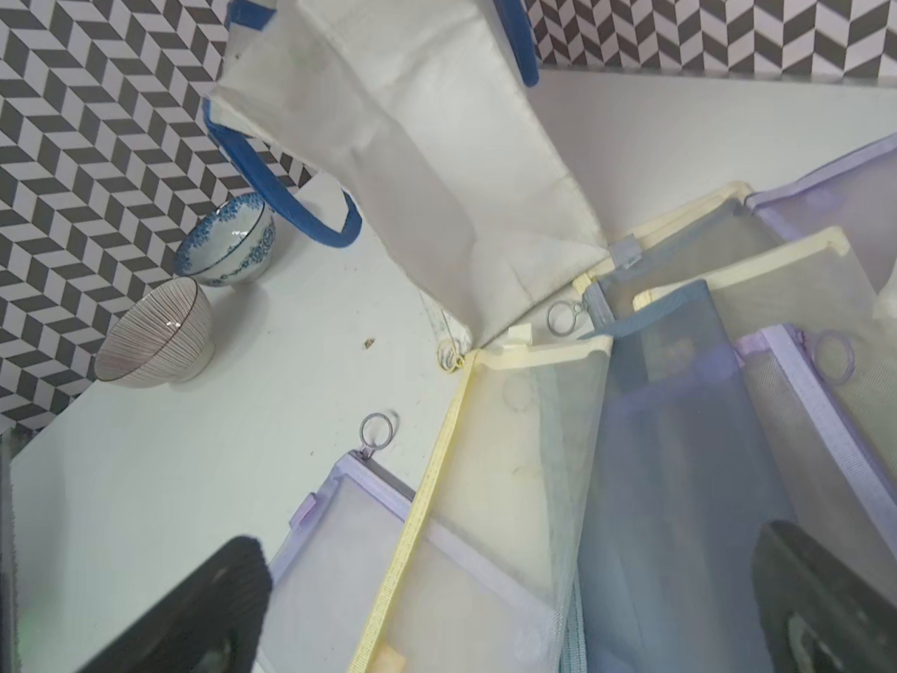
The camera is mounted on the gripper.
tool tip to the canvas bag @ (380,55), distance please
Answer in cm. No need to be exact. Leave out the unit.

24

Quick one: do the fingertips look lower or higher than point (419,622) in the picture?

higher

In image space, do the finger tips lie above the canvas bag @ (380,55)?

no

